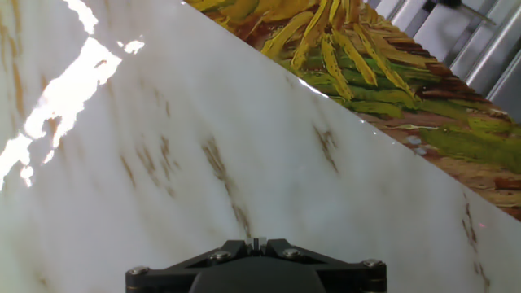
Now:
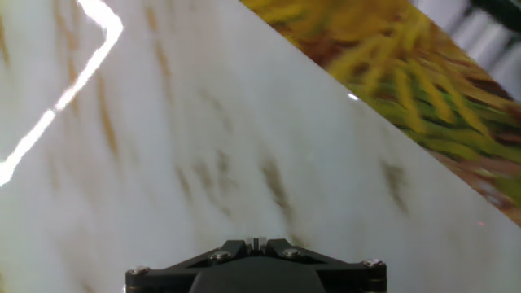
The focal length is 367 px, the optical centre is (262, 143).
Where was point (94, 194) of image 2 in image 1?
out of view
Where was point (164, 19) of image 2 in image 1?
out of view
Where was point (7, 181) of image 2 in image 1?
out of view
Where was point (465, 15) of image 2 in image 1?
out of view
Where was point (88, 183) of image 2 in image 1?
out of view
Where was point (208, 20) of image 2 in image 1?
out of view
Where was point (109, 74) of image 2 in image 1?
out of view
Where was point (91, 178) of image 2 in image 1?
out of view
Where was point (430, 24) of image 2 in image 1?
out of view
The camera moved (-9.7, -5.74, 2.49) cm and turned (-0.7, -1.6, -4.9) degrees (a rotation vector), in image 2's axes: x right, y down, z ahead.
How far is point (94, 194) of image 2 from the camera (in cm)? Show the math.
In image 1: out of view, so can't triangulate
Estimated depth ≈ 31.2 cm
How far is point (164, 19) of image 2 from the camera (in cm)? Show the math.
In image 1: out of view, so can't triangulate
Estimated depth ≈ 31.0 cm
